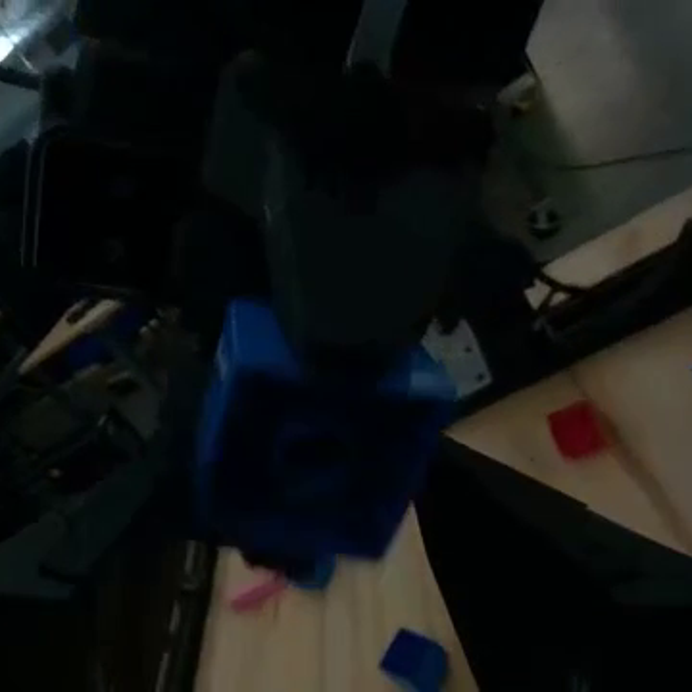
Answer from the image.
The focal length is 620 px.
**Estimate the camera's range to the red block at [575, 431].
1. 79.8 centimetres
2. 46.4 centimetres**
2

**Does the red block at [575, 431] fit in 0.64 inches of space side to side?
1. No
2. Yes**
1

